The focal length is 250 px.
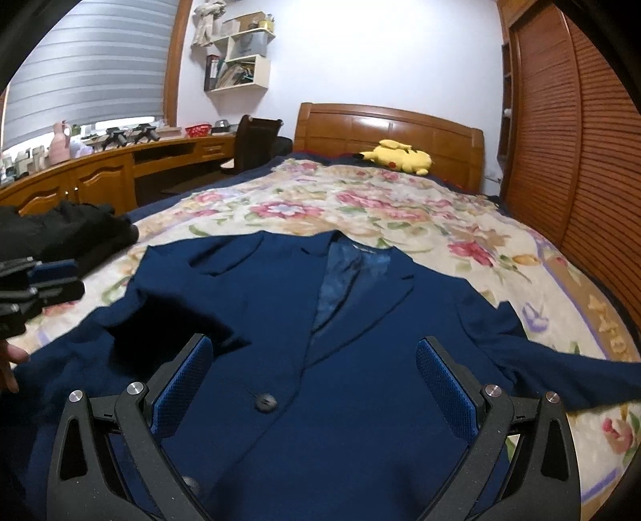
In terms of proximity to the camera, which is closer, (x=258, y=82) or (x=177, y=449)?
(x=177, y=449)

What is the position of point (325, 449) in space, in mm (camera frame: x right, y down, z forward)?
(9, 140, 150)

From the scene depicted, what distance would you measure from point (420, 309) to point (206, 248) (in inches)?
13.61

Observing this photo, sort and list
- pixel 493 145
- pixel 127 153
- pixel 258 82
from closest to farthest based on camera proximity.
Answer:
1. pixel 127 153
2. pixel 493 145
3. pixel 258 82

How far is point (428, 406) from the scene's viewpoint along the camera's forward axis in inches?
7.05

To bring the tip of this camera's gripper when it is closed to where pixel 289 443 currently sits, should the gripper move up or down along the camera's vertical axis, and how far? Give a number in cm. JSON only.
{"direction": "down", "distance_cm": 10.0}

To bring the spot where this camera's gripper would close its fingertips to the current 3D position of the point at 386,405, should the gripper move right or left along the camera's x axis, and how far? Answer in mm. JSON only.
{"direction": "right", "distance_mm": 64}

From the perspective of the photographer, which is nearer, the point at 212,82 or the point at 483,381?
the point at 483,381

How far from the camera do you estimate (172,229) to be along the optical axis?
0.543 m

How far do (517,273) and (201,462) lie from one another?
664 millimetres

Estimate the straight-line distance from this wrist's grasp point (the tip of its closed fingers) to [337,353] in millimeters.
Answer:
138

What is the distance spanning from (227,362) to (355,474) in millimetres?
158

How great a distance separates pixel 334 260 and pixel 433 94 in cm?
184.9

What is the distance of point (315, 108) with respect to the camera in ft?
5.560

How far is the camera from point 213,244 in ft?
1.316

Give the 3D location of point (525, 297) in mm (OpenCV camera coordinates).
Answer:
(426, 65, 358)

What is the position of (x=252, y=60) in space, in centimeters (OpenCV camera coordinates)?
(-50.5, -170.8, 147.9)

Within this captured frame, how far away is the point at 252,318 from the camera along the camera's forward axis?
285 millimetres

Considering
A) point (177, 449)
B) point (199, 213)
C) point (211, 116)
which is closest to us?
point (177, 449)

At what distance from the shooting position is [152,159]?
3.717 feet

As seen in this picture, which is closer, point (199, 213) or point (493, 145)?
point (199, 213)

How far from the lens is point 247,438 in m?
0.152

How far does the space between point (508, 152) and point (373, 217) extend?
1.254 meters

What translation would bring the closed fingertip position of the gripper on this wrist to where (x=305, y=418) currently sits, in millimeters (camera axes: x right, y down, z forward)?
(-8, 90, 48)

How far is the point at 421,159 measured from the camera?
1.396m

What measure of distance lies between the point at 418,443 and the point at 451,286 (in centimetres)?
27.4

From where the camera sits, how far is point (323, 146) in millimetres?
1742
